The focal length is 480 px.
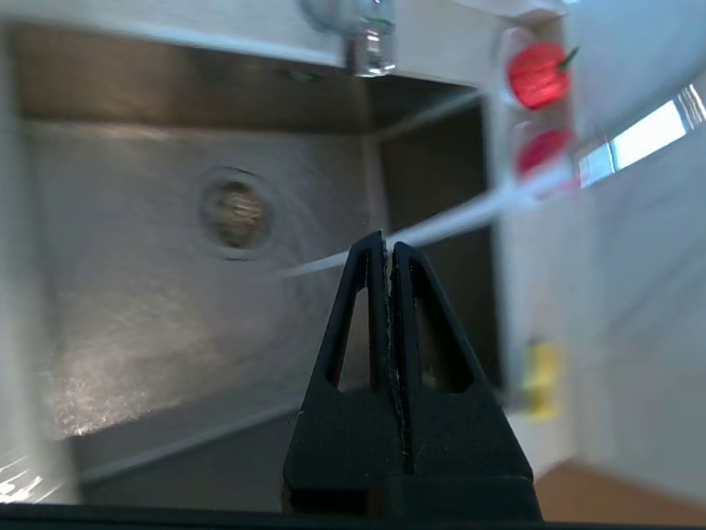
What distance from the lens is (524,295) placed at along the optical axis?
24.72 inches

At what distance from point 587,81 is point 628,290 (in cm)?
26.9

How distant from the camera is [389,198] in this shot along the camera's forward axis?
0.734 metres

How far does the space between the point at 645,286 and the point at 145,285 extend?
59.5 cm

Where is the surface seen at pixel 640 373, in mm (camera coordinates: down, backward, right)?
(137, -610, 360)

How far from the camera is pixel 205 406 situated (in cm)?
58.0

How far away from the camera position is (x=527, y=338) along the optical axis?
0.626 m

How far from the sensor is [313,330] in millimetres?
684

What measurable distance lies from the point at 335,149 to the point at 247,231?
0.192 metres

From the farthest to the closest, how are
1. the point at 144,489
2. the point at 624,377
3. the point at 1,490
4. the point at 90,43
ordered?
the point at 624,377 → the point at 144,489 → the point at 90,43 → the point at 1,490

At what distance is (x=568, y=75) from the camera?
0.607m

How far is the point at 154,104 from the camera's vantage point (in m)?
0.478

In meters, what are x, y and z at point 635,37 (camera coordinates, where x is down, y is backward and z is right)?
(-0.266, -0.571, 0.330)

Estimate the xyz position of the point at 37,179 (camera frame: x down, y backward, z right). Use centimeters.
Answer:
(-8.6, -47.1, -31.9)

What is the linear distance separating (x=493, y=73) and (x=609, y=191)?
209mm

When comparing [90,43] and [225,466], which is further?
[225,466]

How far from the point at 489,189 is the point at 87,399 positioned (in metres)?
0.525

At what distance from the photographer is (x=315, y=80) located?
1.628ft

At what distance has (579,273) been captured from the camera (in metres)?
0.646

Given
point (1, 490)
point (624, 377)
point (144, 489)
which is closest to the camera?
point (1, 490)

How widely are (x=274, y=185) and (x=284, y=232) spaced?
0.066 metres

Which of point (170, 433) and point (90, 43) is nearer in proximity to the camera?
point (90, 43)

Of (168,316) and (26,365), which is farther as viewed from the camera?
(168,316)
